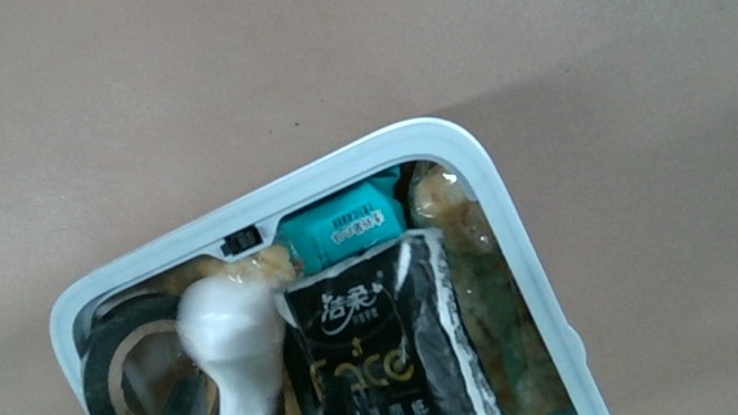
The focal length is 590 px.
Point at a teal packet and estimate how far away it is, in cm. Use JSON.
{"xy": [363, 216], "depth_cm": 19.6}
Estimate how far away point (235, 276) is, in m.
0.181
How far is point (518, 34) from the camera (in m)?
0.260
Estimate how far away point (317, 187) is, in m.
0.167
